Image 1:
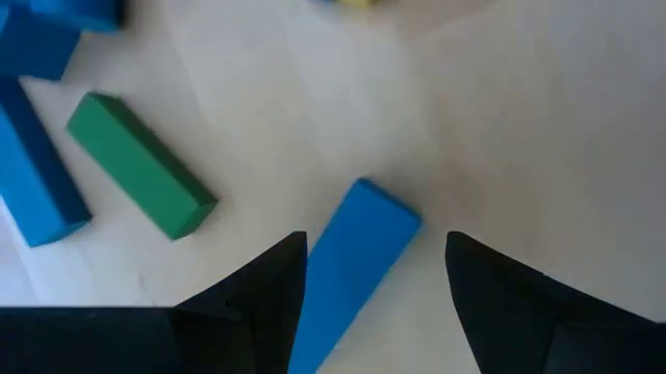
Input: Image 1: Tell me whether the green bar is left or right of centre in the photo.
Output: left
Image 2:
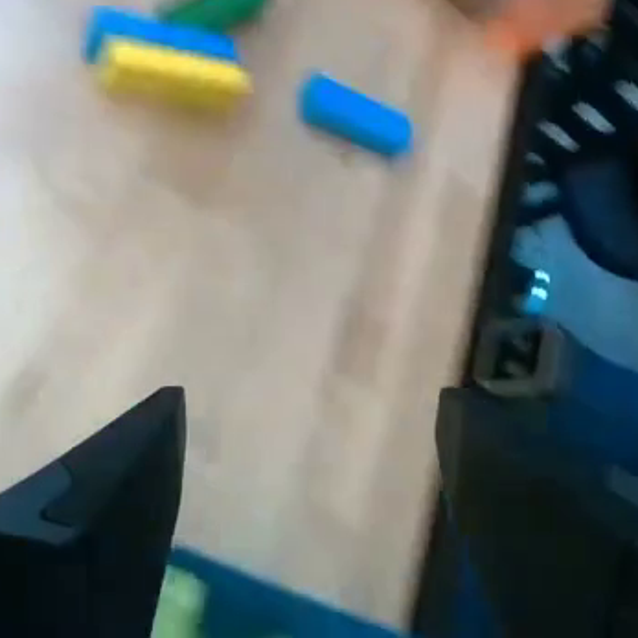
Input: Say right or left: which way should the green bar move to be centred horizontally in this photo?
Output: right
